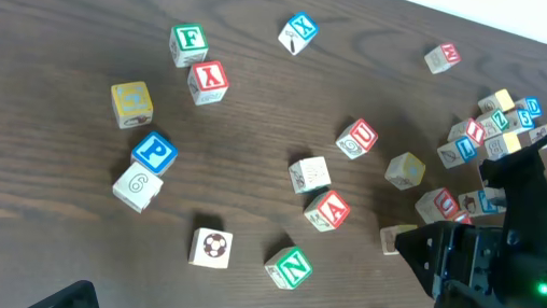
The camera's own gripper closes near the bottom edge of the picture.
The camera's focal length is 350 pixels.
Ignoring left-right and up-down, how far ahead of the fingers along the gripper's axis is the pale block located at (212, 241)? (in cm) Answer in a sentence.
For the fingertips to be even with the pale block located at (212, 241), the arm must advance 17.8 cm.
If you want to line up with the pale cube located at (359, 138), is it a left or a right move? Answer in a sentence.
With respect to the fingers, the pale cube located at (359, 138) is located on the right.
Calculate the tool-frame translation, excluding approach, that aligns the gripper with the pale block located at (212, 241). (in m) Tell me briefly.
It's 0.045 m left and 0.111 m down.
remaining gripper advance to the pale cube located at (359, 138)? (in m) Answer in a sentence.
The approach depth from the fingertips to the pale cube located at (359, 138) is about 0.303 m.
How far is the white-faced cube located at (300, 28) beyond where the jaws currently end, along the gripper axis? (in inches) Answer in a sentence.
The along-axis distance from the fingertips to the white-faced cube located at (300, 28) works out to 14.6 in.
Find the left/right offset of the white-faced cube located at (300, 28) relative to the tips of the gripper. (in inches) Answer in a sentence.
Seen from the wrist camera, the white-faced cube located at (300, 28) is offset from the fingertips by 1.7 in right.
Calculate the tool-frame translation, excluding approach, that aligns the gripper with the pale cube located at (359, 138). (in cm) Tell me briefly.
Move the gripper 10.6 cm right and 6.1 cm down.
